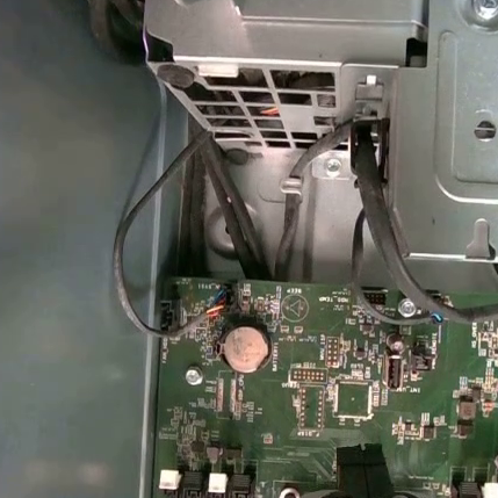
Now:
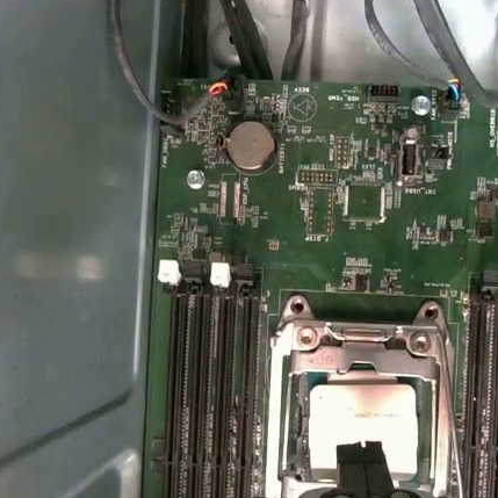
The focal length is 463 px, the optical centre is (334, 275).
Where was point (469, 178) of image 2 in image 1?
[452, 377]
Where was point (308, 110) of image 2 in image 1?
[300, 311]
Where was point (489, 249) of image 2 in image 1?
[469, 444]
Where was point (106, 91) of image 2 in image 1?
[109, 336]
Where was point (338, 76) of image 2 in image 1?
[329, 265]
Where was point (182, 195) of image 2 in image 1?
[181, 390]
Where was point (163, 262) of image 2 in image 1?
[164, 472]
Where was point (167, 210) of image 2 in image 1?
[167, 404]
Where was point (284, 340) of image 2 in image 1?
out of view
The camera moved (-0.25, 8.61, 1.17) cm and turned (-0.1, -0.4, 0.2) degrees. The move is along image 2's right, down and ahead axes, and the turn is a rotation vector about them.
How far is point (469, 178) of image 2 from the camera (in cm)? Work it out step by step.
Same point in image 1: (452, 377)
Lens distortion: small
Corrected for the turn = (452, 377) rotated by (0.1, 0.4, -0.2) degrees = (456, 376)
Disparity in y = 376 - 178 = 198 px
Pixels from centre = 376 - 275 = 101 px
Depth = (focal length * move down - pixels from centre * move ahead) / disparity = (463 * 8.61 - 101 * 1.17) / 198 = (3986.43 - 118.17) / 198 = 3868.26 / 198 = 19.5 cm
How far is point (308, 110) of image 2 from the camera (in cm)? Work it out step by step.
Same point in image 1: (300, 311)
Lens distortion: small
Corrected for the turn = (300, 311) rotated by (0.1, 0.4, -0.2) degrees = (303, 310)
Disparity in y = 310 - 110 = 200 px
Pixels from centre = 310 - 275 = 35 px
Depth = (focal length * move down - pixels from centre * move ahead) / disparity = (463 * 8.61 - 35 * 1.17) / 200 = (3986.43 - 40.95) / 200 = 3945.48 / 200 = 19.7 cm
